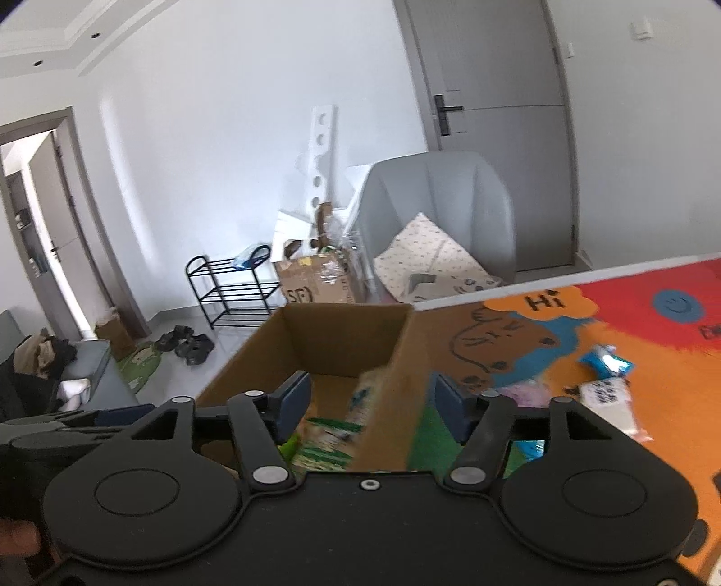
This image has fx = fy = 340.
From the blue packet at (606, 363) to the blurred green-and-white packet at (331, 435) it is 27.5 centimetres.
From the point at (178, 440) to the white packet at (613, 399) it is 32.0 centimetres.
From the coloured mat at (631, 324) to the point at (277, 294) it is 202.6 centimetres.
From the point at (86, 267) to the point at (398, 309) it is 293.6 centimetres.
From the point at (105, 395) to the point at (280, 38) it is 205.4 centimetres.
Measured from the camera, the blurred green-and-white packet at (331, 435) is 24.2 centimetres away.
